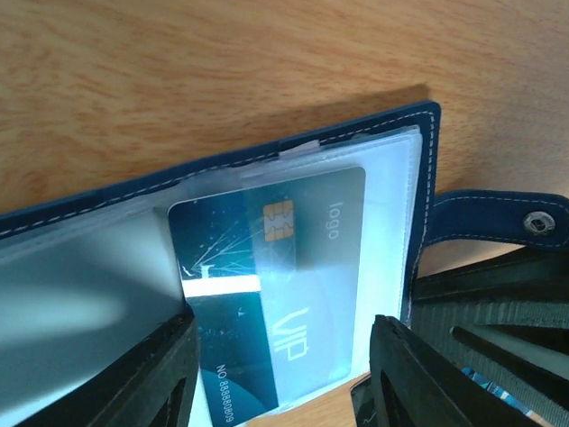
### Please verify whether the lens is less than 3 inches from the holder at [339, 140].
nope

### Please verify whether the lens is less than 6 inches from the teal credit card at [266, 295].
yep

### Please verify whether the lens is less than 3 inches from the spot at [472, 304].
nope

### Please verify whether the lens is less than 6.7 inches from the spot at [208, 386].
yep

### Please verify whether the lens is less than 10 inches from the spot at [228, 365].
yep

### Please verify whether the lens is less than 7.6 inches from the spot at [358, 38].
yep

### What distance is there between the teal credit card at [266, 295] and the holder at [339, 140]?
1.9 inches

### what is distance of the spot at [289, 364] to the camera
4.7 inches

